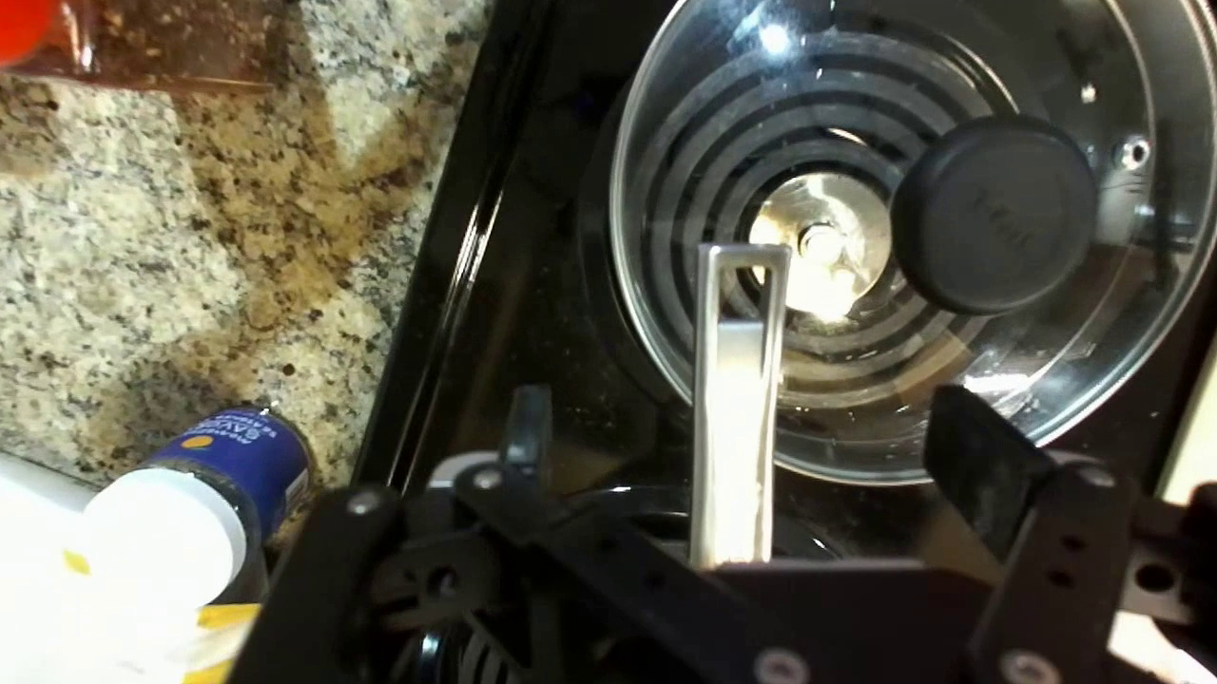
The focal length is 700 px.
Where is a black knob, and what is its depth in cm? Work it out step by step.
Pixel: (994, 202)
Edge pixels: (952, 130), (1037, 299)
Size in pixels = sqrt((1037 - 952)^2 + (299 - 130)^2) = 189 px
Real size ≈ 5.2 cm
Distance from the camera = focal length * real size / size in pixels = 700 * 5.2 / 189 = 19.3 cm
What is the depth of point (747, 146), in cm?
25.4
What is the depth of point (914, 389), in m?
0.281
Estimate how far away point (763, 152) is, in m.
0.255
